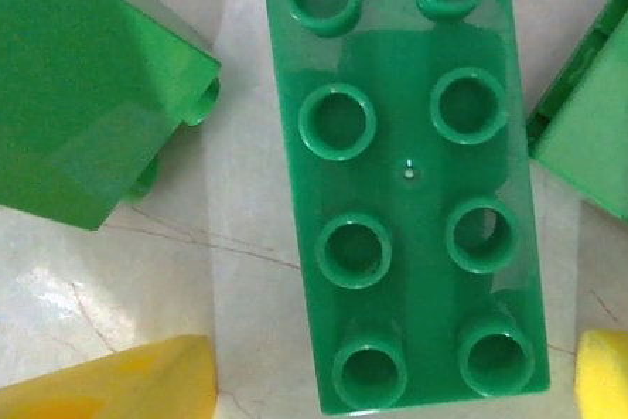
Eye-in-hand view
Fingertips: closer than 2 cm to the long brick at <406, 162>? nope
